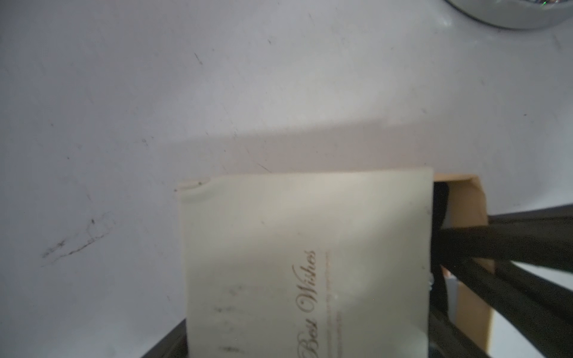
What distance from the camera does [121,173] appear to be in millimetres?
101

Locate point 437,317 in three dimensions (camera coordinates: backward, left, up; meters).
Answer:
(-0.074, -0.054, -0.047)

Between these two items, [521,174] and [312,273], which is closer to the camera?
[312,273]

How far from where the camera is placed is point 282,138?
0.351 ft

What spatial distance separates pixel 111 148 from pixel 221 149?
0.054 m

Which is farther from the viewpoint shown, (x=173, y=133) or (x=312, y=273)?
(x=173, y=133)

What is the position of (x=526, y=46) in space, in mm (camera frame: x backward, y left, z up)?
(-116, -135, 74)

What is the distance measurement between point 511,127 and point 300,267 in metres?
0.147

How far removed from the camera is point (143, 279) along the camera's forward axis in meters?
0.102

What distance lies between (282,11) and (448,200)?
0.123 metres

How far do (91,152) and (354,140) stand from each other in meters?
0.136

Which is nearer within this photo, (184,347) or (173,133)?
(184,347)

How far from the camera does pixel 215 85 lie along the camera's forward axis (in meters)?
0.104

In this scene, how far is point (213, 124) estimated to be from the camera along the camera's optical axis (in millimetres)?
104

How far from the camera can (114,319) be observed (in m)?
0.101

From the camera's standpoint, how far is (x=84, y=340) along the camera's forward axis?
0.101 meters

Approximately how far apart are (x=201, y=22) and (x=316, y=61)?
0.204ft

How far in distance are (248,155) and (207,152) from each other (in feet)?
0.070

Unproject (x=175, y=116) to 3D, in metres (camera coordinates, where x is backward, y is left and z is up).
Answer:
(-0.103, 0.061, 0.032)

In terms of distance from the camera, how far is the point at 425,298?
6.8 centimetres

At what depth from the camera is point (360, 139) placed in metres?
0.110
